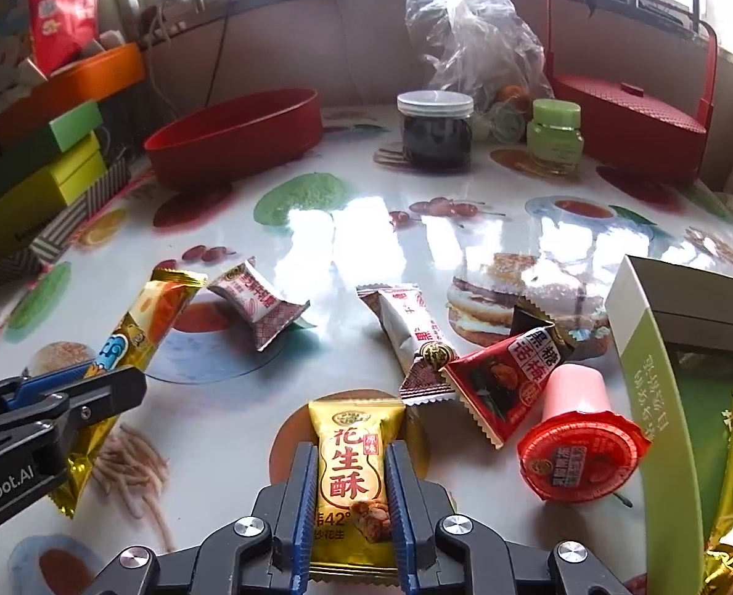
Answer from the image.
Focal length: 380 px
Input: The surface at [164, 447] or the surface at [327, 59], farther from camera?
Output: The surface at [327, 59], I'd say.
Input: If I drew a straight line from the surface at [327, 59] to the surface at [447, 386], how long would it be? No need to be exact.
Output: 56 cm or so.
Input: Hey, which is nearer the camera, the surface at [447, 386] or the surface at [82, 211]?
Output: The surface at [447, 386] is in front.
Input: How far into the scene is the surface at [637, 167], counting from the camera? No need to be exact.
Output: Close to 32 cm.
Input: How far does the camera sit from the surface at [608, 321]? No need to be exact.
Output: About 18 cm from the camera.
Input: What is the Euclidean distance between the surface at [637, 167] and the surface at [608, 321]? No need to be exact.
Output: approx 27 cm
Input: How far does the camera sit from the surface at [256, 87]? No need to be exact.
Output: Approximately 55 cm.
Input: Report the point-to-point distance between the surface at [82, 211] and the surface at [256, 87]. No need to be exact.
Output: Around 34 cm.
